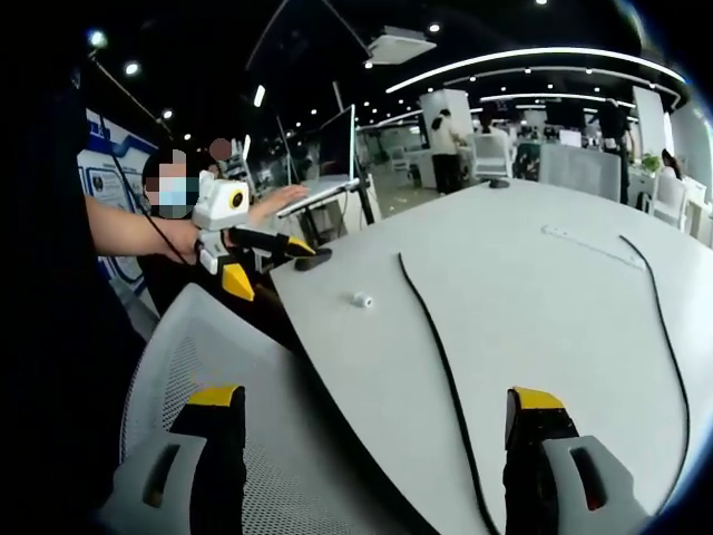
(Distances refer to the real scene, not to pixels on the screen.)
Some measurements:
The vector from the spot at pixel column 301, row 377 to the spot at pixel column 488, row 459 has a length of 10.8 inches.
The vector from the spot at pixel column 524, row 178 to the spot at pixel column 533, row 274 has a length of 103.3 inches.
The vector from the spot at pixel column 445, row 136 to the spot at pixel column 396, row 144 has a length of 72.8 inches.
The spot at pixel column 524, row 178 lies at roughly 83.9 inches from the camera.
